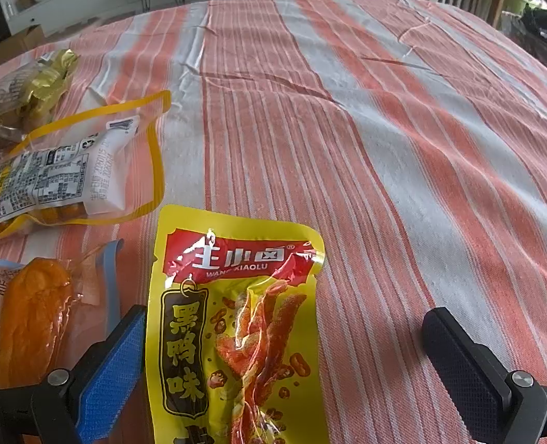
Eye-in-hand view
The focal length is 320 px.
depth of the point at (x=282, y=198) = 15.1 centimetres
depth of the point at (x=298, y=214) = 14.6 centimetres
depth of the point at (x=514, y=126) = 18.6 centimetres
